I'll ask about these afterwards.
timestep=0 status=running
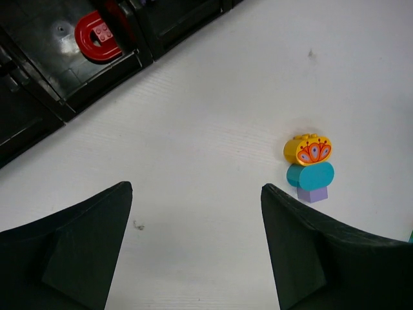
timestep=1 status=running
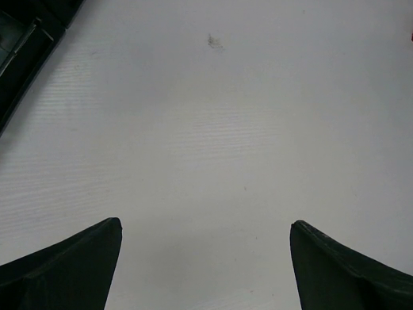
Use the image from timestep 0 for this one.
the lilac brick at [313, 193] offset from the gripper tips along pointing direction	11.4 cm
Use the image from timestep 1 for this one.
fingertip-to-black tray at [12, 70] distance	22.4 cm
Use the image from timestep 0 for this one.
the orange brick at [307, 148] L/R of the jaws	right
